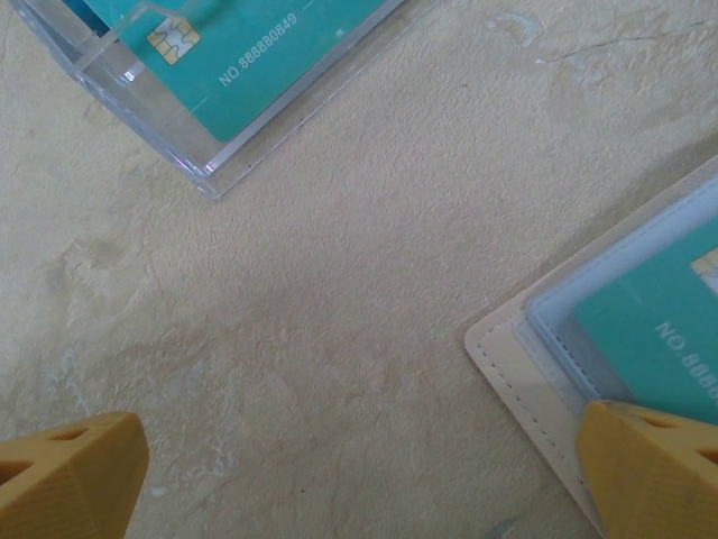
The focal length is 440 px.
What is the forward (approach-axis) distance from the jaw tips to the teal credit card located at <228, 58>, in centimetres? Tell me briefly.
6 centimeters in the pointing direction.

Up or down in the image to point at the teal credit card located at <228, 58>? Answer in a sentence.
That's a move up.

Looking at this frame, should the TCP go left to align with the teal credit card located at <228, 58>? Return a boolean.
True

